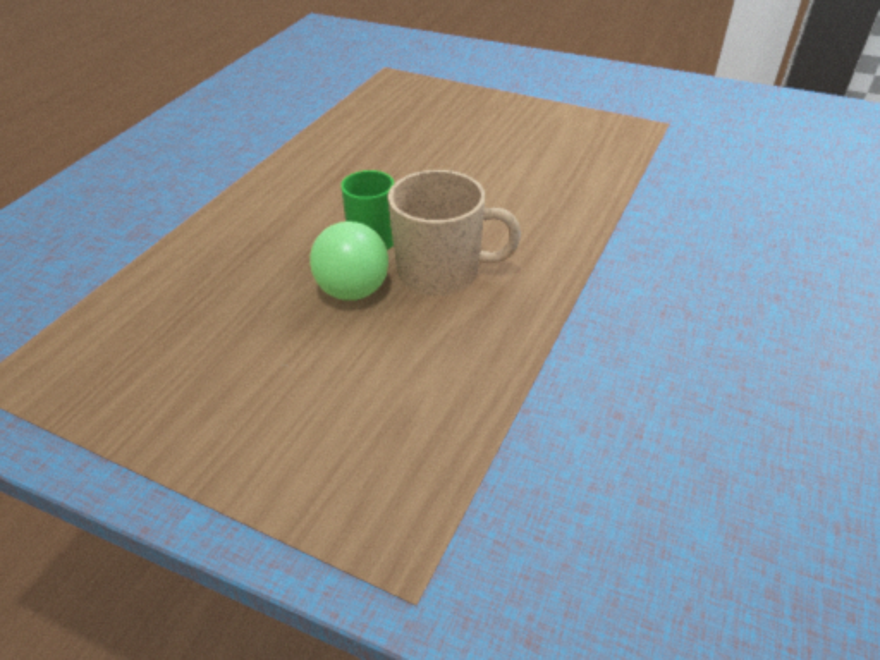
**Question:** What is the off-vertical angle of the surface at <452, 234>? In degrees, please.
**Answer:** 1

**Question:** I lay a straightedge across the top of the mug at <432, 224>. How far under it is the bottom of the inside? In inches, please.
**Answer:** 3.0

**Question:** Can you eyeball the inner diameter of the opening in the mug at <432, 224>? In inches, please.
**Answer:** 2.9

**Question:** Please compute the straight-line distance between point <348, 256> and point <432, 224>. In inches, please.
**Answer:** 2.9

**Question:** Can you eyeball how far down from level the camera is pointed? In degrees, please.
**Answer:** 43

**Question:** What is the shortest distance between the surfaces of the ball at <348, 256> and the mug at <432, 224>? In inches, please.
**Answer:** 0.3

